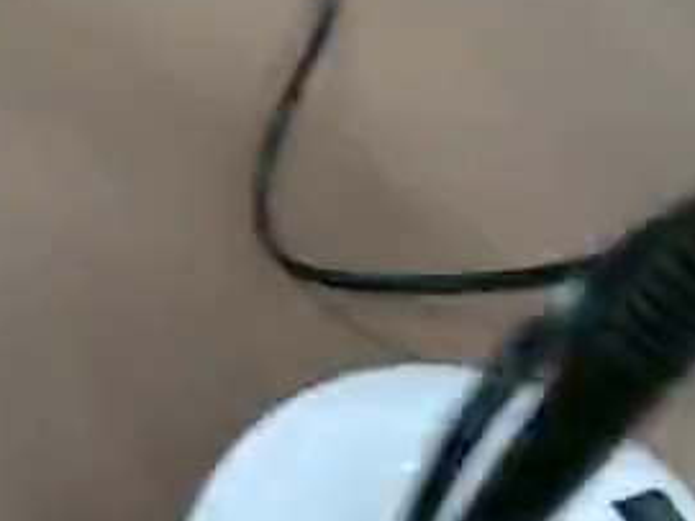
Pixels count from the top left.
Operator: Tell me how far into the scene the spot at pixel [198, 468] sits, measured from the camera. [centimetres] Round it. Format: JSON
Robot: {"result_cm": 24}
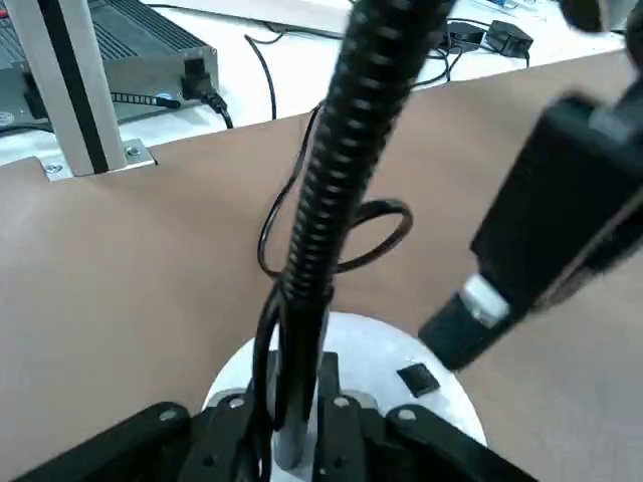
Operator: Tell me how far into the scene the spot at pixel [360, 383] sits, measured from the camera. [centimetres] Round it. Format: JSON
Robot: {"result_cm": 20}
